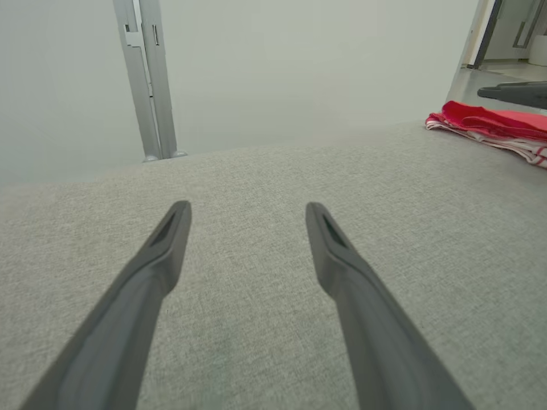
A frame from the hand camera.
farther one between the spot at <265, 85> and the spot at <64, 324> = the spot at <265, 85>
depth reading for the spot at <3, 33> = 38 centimetres
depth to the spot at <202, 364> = 13 centimetres
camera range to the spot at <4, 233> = 18 centimetres
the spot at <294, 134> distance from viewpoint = 78 centimetres
